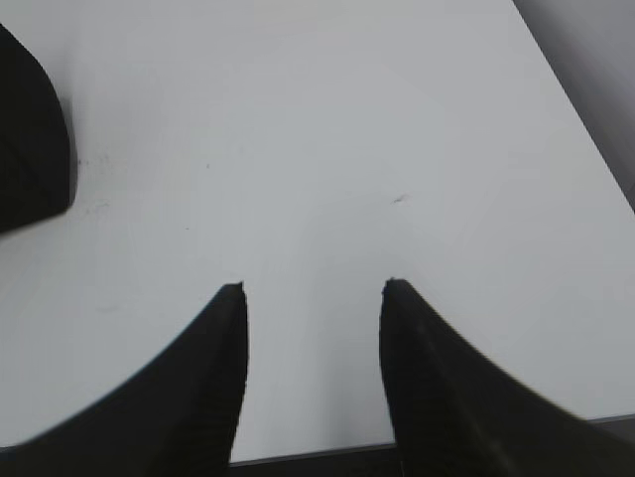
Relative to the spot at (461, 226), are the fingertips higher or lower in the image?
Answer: Lower
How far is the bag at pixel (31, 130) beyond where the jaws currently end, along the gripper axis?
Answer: ~264 mm
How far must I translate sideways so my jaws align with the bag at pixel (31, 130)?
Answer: Left 205 mm
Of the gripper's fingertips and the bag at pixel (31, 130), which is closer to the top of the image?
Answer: The bag at pixel (31, 130)
